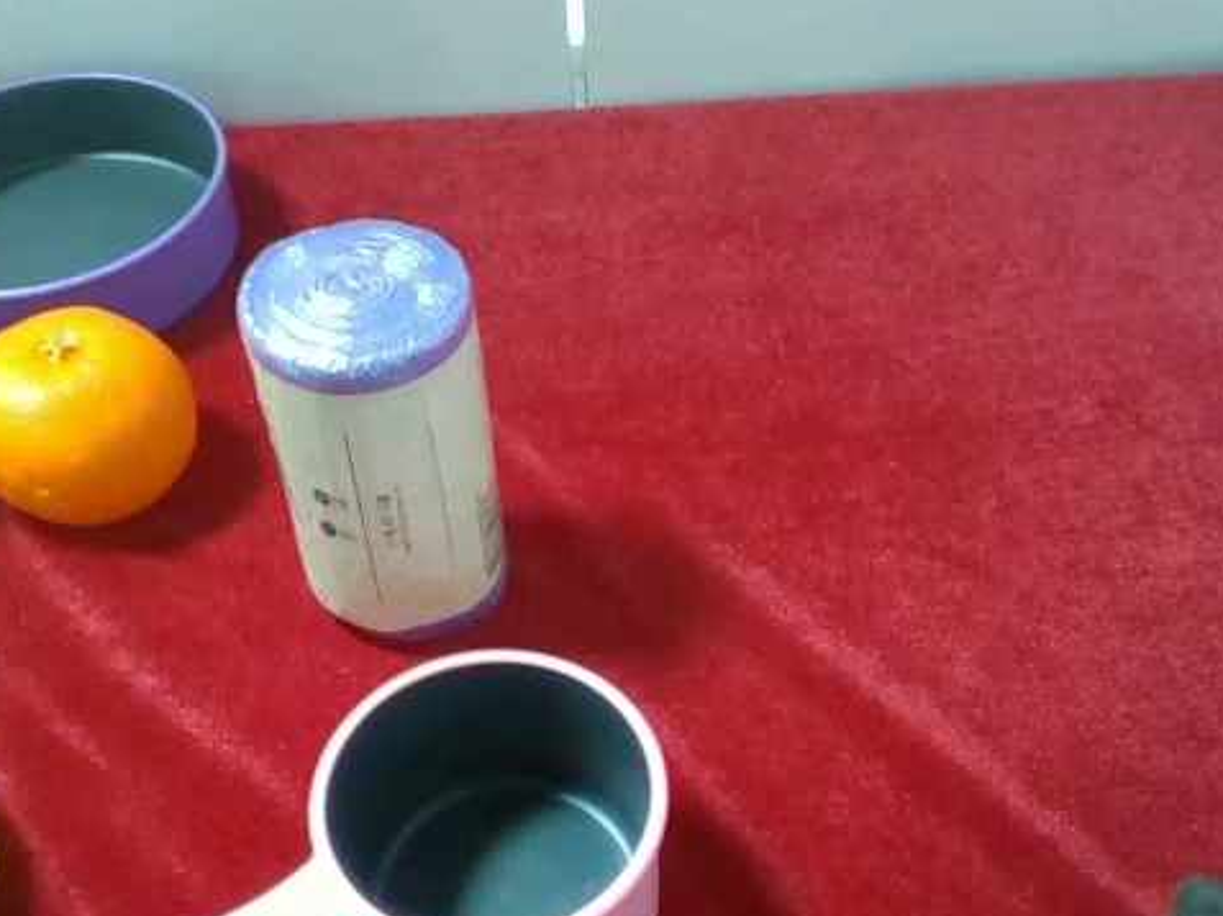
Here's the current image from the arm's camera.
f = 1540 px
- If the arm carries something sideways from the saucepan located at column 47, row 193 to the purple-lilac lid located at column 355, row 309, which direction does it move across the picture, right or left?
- Right
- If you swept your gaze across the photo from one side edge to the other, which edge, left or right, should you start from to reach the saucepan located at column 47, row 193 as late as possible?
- Right
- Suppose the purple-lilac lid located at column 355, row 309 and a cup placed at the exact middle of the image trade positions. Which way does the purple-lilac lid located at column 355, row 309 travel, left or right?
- Right
